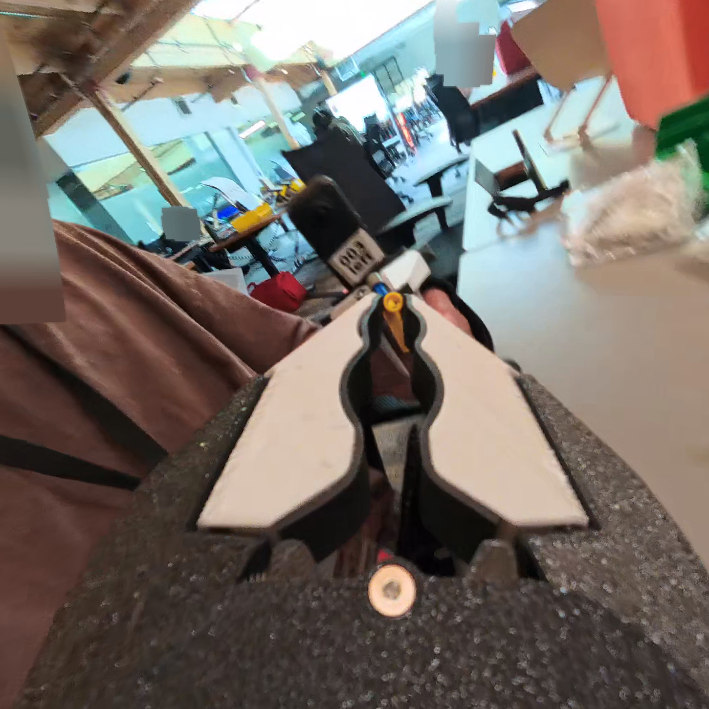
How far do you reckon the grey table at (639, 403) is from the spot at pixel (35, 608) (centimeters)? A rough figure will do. approx. 43 centimeters
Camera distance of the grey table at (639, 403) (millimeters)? approx. 297 millimeters
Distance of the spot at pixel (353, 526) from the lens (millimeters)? approx. 77 millimeters
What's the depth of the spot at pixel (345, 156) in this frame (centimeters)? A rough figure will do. approx. 140 centimeters
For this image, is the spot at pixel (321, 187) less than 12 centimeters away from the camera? no
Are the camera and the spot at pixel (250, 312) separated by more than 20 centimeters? yes
